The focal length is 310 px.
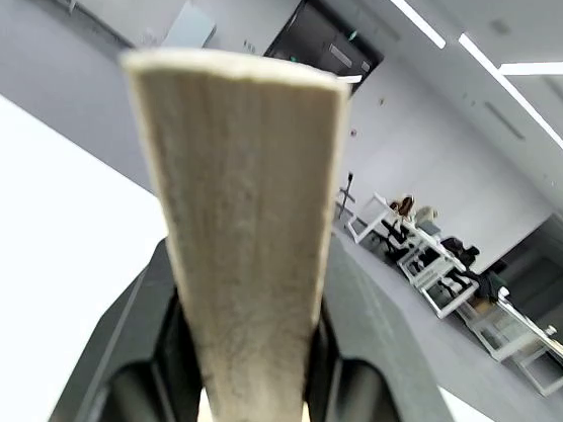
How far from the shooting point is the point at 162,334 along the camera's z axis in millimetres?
53

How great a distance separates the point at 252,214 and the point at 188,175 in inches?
0.50

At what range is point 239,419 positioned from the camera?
0.07m

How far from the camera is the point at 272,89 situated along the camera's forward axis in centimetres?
4.8

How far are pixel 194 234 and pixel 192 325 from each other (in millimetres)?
19

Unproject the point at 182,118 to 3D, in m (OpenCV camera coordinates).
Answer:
(-0.016, -0.015, 0.049)

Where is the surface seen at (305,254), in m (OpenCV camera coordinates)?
(0.004, 0.008, 0.054)

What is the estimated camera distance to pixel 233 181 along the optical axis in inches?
2.05

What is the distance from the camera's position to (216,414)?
71 millimetres

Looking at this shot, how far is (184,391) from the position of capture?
59 millimetres

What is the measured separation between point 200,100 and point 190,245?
24mm

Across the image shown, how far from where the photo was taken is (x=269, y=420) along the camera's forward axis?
0.229ft

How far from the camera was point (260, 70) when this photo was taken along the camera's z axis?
47 mm

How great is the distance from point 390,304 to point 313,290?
19mm

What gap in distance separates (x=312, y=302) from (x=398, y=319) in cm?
1.8

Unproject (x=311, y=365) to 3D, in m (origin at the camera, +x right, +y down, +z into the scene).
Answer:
(0.006, 0.032, 0.062)

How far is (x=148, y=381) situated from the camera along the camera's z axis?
0.05 metres

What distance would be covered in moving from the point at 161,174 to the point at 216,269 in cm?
1.9
